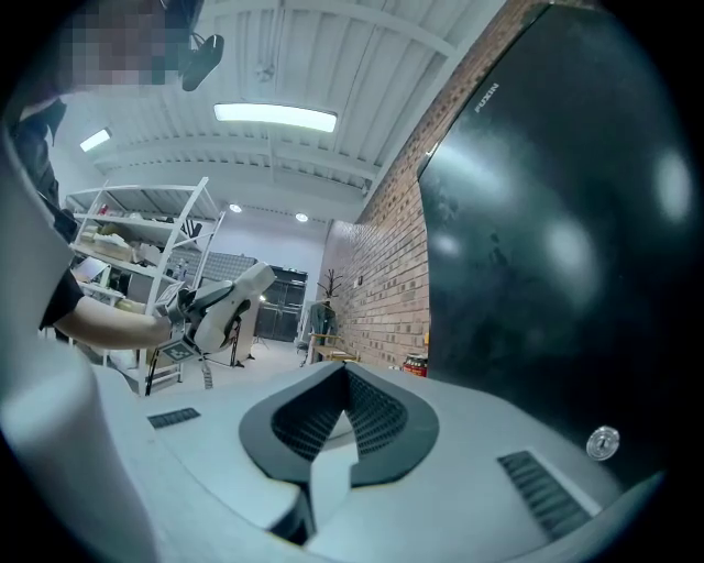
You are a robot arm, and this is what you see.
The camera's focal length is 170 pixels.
Operator: How far back from the lens is the surface at <397, 234>? Answer in a sentence.
Robot: The surface at <397, 234> has a depth from the camera of 3.8 feet.
Operator: How far from the camera would you say the surface at <256, 187> is? Answer in a sentence.
Robot: In this image, the depth of the surface at <256, 187> is roughly 6.5 feet.
Operator: What depth does the camera see the surface at <248, 351> at? Answer in a sentence.
Robot: From the viewpoint of this photo, the surface at <248, 351> is 9.0 feet away.
Operator: Depth check: which is nearer the camera, the surface at <296, 277> or the surface at <312, 184>? Answer in a sentence.
Robot: Of the two, the surface at <296, 277> and the surface at <312, 184>, the one nearest the camera is the surface at <312, 184>.
Operator: From the camera, how far is the surface at <397, 153>? Answer in a sentence.
Robot: The camera sees the surface at <397, 153> at a depth of 4.4 feet.
Operator: Distance of the surface at <372, 276> from the lens? Answer in a sentence.
Robot: The surface at <372, 276> has a depth from the camera of 4.8 feet.
